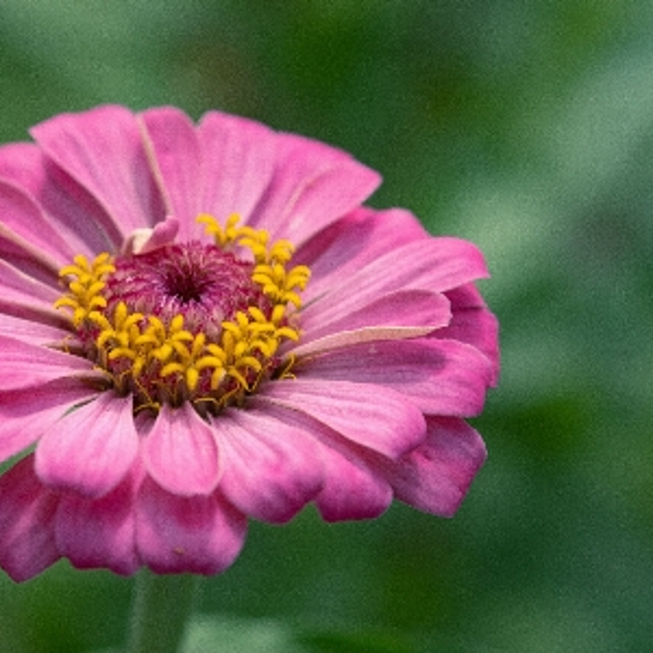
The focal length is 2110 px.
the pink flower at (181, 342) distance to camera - 21.5 centimeters.
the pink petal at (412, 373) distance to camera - 20.9 centimeters.
